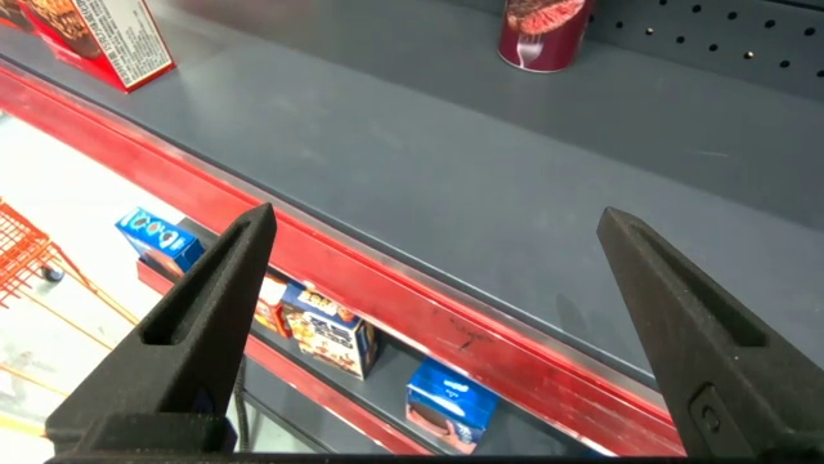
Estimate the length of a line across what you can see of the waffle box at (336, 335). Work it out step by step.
Real size ≈ 14.5 cm
Edges: (284, 309), (376, 355)
Size in pixels = √((376 - 284)² + (355 - 309)²) = 103 px
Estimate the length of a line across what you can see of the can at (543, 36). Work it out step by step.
Real size ≈ 6.8 cm
Edges: (501, 36), (582, 36)
Size in pixels = 582 - 501 = 81 px
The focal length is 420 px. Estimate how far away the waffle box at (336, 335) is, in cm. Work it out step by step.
Depth = focal length × real size / size in pixels = 420 × 14.5 / 103 = 59.1 cm
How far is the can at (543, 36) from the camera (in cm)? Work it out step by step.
Depth = focal length × real size / size in pixels = 420 × 6.8 / 81 = 35.3 cm
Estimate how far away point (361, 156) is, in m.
0.30
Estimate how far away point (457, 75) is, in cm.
37.0
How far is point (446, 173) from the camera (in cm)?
29.9
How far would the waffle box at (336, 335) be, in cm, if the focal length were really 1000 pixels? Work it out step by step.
Depth = focal length × real size / size in pixels = 1000 × 14.5 / 103 = 140.8 cm
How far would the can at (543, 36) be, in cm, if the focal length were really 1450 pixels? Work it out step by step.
Depth = focal length × real size / size in pixels = 1450 × 6.8 / 81 = 121.7 cm
